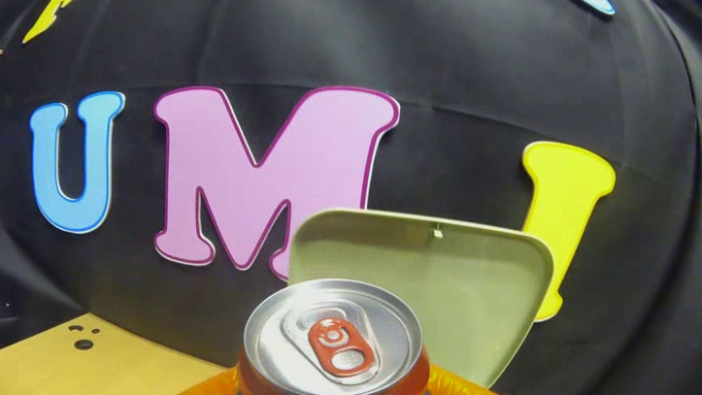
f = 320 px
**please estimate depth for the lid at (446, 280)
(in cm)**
19.9 cm

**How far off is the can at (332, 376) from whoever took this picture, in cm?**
6.9 cm

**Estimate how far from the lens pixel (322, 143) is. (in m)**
0.379 m

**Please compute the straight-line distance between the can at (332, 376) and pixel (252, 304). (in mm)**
427 mm

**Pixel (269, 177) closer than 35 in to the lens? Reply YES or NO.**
YES

